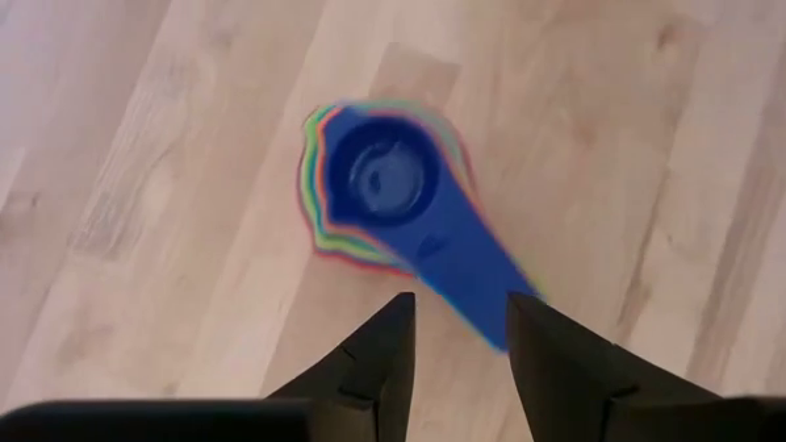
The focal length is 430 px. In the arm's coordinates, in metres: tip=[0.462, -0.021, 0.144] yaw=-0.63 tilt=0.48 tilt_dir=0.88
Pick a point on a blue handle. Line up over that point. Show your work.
Blue handle: at (480, 275)
Where the gripper would land: (435, 304)
Offset right in the picture ≈ 0.016 m
Offset up in the picture ≈ 0.013 m
Picture right, in the arm's axes = (cos(yaw), sin(yaw)) = (cos(-0.63), sin(-0.63)) = (0.808, -0.589)
Picture up, in the arm's axes = (-sin(yaw), cos(yaw)) = (0.589, 0.808)
Move = offset right × picture right + offset up × picture up = 0.016 × (0.808, -0.589) + 0.013 × (0.589, 0.808) = (0.021, 0.001) m
Goal = tip + move = (0.462, -0.021) + (0.021, 0.001) = (0.483, -0.020) m
Distance to move = √(0.021² + 0.001²) = 0.021 m
Lined up before moving (within 0.02 m)? 0.021 ≥ 0.02, so no
